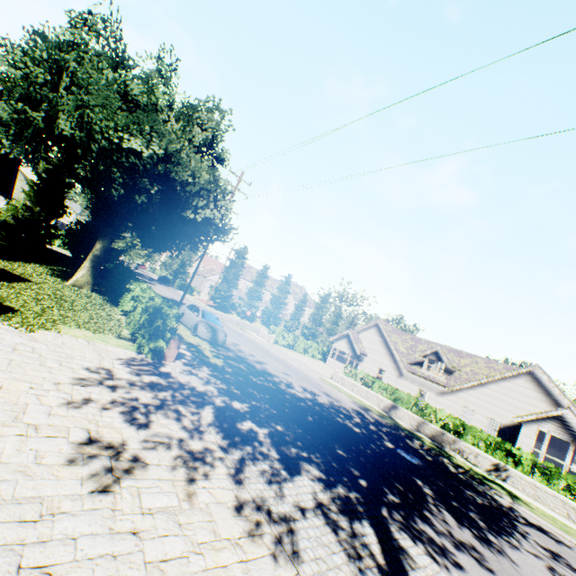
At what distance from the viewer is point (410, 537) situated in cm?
579

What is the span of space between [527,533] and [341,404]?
336 inches

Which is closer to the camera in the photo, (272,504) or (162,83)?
(272,504)

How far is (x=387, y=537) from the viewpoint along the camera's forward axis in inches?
213

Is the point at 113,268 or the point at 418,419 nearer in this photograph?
the point at 418,419

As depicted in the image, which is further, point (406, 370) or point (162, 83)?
point (406, 370)

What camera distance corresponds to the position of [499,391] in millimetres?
23891

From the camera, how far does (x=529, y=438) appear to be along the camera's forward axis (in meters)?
20.7

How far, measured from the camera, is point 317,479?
6.38 metres

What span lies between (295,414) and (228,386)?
268 cm

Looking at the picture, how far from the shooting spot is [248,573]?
3.51 m

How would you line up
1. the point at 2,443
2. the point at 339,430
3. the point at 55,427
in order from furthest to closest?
the point at 339,430 → the point at 55,427 → the point at 2,443

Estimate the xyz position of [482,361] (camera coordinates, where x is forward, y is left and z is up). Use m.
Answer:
(29.44, -19.92, -7.50)

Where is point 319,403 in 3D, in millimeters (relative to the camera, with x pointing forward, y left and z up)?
(14008, -1554, -5625)

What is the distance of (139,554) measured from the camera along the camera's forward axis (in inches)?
125

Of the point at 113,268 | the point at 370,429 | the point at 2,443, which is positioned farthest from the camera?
the point at 113,268

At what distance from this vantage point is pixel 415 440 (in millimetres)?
14734

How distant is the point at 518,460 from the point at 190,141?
2567cm

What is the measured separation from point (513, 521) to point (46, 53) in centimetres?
2495

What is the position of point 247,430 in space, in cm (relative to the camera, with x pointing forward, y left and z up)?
(739, 103, -366)

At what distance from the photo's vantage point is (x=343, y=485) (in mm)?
6680

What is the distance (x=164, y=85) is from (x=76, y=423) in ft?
62.3

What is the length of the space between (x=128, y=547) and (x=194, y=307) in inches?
625
